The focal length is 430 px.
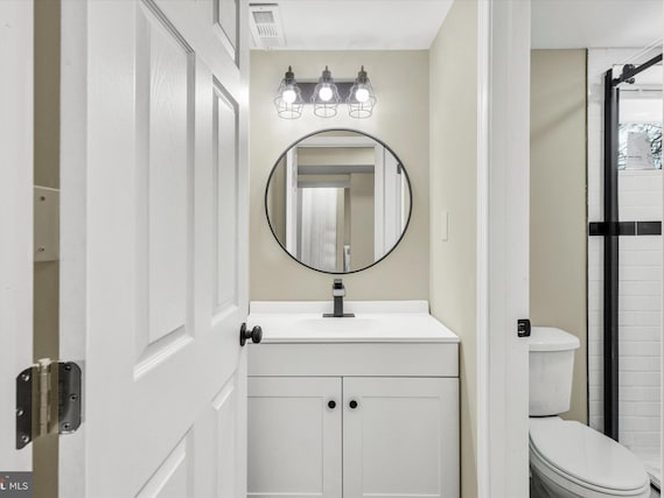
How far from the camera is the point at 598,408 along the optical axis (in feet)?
7.46

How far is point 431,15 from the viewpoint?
79.8 inches

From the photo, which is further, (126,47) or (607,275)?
(607,275)

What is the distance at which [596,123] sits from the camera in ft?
7.45

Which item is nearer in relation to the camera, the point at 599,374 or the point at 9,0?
the point at 9,0

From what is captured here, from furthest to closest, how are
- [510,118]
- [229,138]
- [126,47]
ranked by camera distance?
1. [510,118]
2. [229,138]
3. [126,47]

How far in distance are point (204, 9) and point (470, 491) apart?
182 centimetres

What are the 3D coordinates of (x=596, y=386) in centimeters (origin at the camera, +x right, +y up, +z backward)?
(139, -72, -227)

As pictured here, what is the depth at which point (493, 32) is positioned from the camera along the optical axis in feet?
4.61

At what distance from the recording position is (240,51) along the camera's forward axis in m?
1.22

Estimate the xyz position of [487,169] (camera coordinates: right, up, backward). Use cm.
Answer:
(52, 26, -143)

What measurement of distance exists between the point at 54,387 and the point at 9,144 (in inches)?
9.6

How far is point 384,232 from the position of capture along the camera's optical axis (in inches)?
94.5

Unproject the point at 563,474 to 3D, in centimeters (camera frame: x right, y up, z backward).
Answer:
(82, -80, -153)

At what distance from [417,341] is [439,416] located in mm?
332

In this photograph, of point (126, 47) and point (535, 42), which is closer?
point (126, 47)

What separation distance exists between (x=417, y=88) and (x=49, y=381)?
2328 mm

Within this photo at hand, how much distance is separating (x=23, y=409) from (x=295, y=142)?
83.0 inches

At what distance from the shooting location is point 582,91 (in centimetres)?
228

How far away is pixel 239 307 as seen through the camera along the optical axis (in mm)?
1219

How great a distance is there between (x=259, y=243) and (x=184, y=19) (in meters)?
1.68

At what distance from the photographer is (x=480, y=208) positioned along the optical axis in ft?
4.91

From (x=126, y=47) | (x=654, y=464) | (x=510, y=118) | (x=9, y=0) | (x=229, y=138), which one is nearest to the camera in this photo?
(x=9, y=0)
